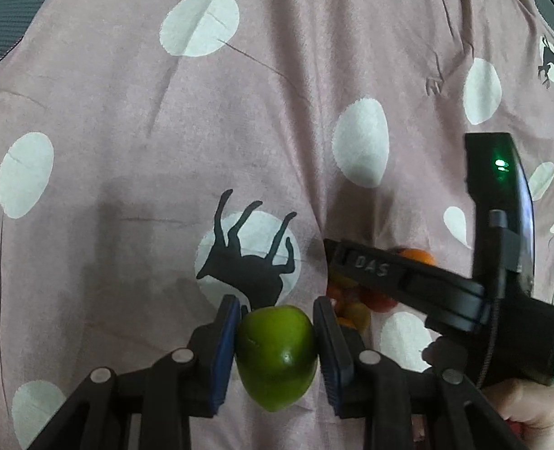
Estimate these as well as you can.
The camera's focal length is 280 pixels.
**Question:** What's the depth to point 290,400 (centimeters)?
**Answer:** around 9.3 centimeters

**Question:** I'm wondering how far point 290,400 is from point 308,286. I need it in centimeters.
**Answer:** around 8.0 centimeters

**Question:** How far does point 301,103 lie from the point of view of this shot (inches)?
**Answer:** around 7.3 inches

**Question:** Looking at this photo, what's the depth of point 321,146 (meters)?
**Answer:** around 0.196 meters

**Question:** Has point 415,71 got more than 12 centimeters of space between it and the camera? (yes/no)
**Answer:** yes

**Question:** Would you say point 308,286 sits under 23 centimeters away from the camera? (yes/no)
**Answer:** yes

